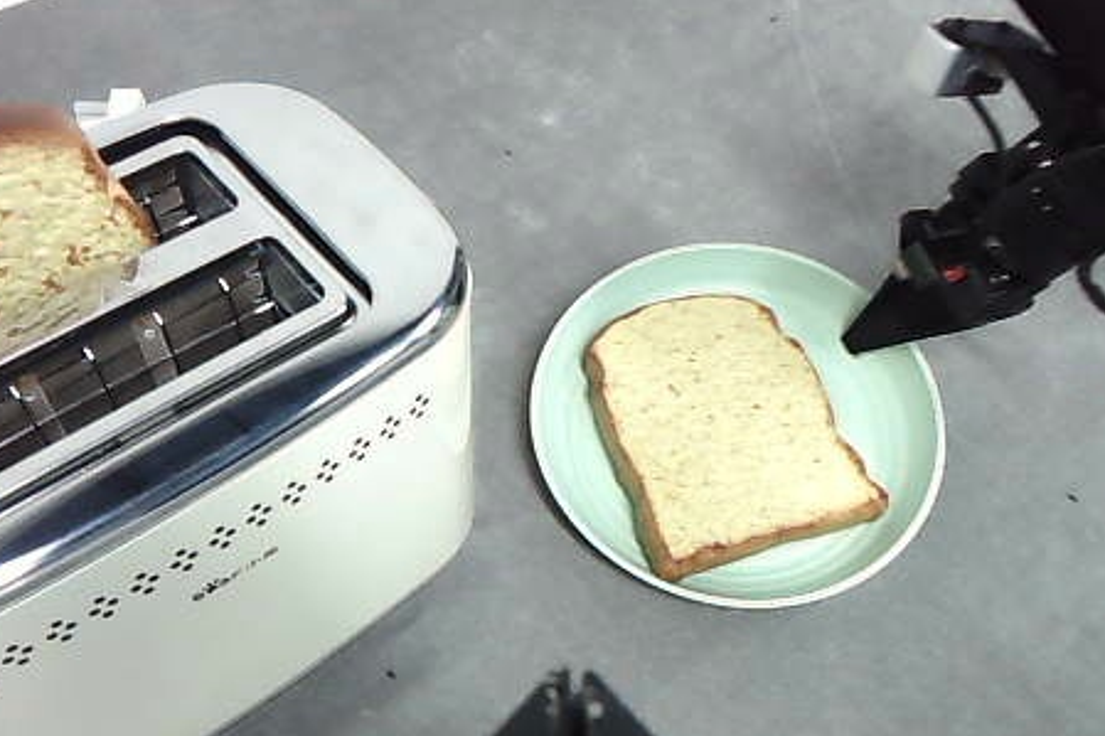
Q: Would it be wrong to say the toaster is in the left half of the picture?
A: no
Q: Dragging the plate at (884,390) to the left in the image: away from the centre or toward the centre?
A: toward the centre
